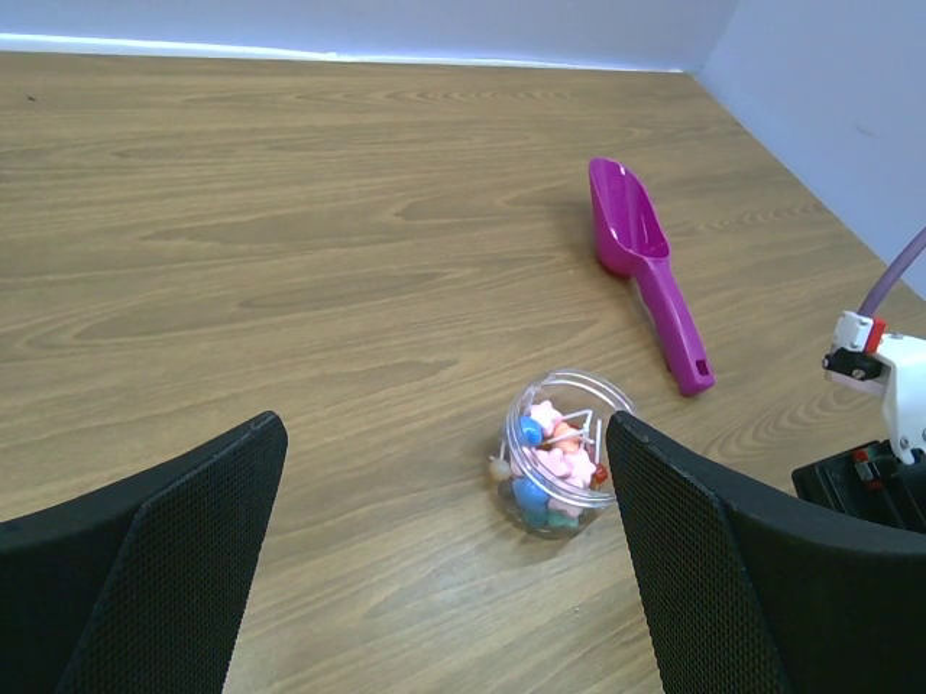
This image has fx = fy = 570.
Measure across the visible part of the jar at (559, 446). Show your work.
True size ≈ 10.3 cm
Endpoints: (541, 533), (575, 371)
Size in pixels = sqrt((575 - 541)^2 + (533 - 371)^2) = 166 px
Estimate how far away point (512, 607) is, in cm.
31.2
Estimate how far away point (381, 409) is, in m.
0.36
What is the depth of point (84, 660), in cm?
7.3
